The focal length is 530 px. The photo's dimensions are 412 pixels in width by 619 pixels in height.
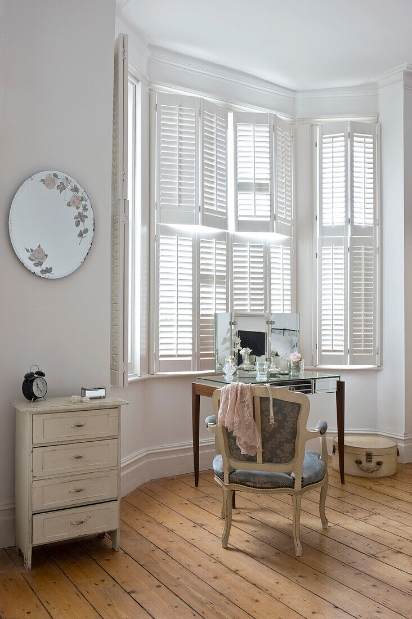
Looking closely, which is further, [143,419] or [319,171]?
[319,171]

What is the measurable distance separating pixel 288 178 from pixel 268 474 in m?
2.99

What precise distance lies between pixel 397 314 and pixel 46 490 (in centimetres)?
338

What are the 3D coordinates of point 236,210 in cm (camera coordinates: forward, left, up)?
(465, -26, 86)

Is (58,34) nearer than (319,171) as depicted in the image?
Yes

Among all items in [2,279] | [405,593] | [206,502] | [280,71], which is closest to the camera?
[405,593]

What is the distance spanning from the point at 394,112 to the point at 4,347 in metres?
3.94

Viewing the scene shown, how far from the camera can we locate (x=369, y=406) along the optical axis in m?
4.90

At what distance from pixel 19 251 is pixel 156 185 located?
1.58m

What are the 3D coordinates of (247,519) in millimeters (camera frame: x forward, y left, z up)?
(3314, -257, -1304)

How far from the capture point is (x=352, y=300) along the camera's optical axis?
4.87 metres

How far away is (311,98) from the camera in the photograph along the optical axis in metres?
5.05

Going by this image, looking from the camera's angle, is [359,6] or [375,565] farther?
[359,6]

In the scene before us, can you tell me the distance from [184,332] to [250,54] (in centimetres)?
233

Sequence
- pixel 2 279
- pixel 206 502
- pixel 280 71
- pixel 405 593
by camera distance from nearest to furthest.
pixel 405 593
pixel 2 279
pixel 206 502
pixel 280 71

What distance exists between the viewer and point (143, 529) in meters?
3.14

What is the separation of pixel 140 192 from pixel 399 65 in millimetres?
2539

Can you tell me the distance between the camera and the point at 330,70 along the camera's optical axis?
4641mm

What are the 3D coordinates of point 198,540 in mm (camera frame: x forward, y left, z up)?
(2990, 43, -1293)

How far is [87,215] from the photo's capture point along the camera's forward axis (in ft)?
10.4

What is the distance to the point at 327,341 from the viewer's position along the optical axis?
4922mm

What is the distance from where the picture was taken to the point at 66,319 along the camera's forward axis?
3115mm

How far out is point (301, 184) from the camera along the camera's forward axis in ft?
16.5
